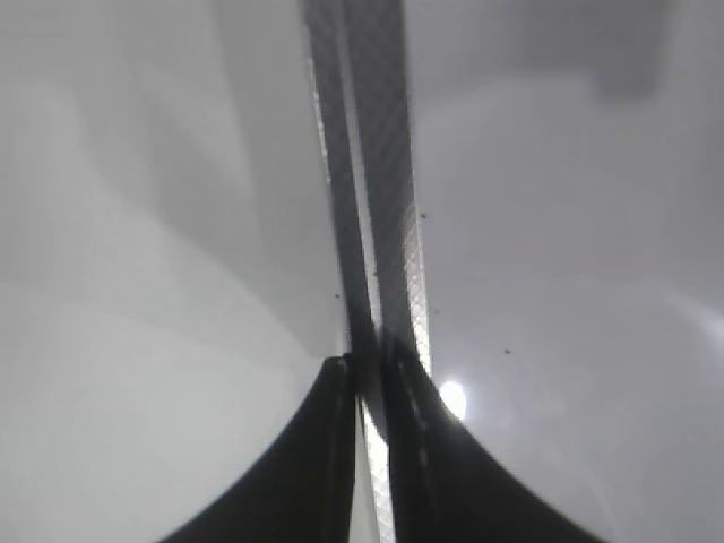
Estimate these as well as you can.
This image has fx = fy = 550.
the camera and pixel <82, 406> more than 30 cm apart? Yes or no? No
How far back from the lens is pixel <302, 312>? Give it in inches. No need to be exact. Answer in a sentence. From where the picture was taken, pixel <302, 312> is about 5 in away.
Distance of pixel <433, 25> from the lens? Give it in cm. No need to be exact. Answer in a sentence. The depth of pixel <433, 25> is 10 cm.
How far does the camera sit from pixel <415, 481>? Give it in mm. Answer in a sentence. Pixel <415, 481> sits 74 mm from the camera.
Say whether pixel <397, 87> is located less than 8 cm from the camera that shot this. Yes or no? No
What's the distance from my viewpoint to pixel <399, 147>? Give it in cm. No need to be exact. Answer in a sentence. The estimated depth of pixel <399, 147> from the camera is 11 cm.
